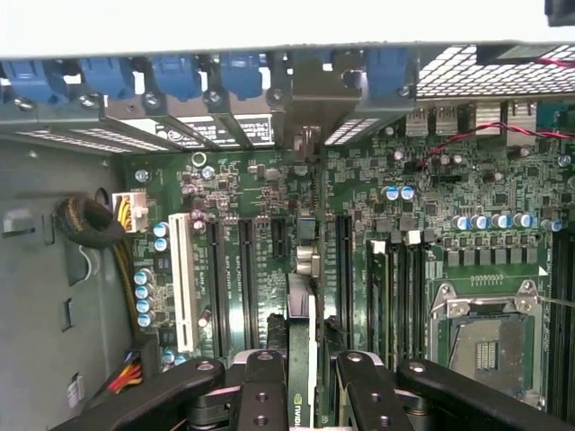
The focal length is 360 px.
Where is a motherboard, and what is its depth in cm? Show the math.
Position in the image: (418, 247)
Edge pixels: (135, 293), (551, 262)
Size in pixels = sqrt((551 - 135)**2 + (293 - 262)**2) = 417 px
True size ~ 27.2 cm
Distance = focal length * true size / size in pixels = 360 * 27.2 / 417 = 23.5 cm
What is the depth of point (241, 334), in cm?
23.1
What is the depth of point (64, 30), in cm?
7.0
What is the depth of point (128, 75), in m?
0.104
